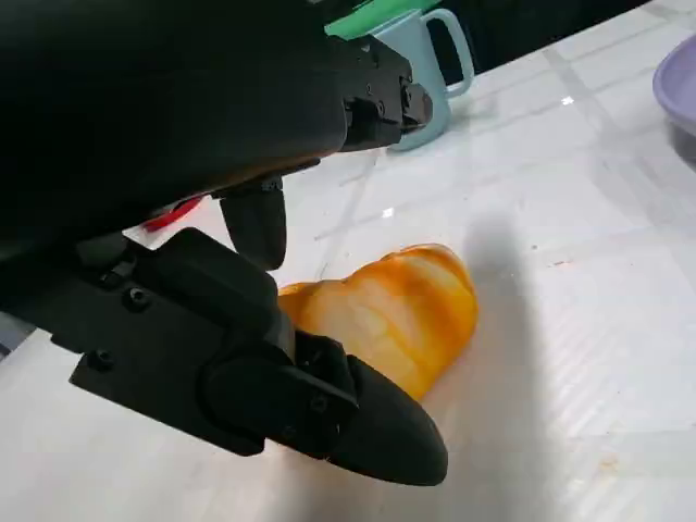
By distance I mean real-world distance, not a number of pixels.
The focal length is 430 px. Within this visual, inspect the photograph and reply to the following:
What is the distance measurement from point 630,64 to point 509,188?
0.16 metres

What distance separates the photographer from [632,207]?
0.572 ft

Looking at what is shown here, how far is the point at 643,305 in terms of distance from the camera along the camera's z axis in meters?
0.14

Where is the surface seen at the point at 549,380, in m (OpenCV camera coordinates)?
(0.060, 0.036, 0.130)

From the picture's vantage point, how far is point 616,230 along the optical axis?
168mm

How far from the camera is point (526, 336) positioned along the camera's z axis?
14.8cm

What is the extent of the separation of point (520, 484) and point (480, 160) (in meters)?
0.22

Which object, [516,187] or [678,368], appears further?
[516,187]

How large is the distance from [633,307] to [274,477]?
0.13 m

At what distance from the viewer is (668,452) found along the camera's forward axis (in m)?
0.10

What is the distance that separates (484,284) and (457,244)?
40 mm

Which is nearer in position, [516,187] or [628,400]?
[628,400]

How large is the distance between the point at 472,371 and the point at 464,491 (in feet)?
0.14

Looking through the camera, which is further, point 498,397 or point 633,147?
point 633,147

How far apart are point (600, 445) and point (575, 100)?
258mm

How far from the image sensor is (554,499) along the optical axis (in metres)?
0.10

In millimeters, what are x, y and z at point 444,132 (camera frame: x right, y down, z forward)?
(79, -115, 375)

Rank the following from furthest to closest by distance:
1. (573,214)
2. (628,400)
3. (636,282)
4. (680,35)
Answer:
(680,35) → (573,214) → (636,282) → (628,400)

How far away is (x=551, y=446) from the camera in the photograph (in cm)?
11.3

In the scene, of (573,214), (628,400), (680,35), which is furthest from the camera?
(680,35)

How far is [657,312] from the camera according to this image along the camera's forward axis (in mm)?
132

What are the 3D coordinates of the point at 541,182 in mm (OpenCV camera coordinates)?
(98, -42, 224)

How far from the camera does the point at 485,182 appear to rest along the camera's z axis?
255 millimetres
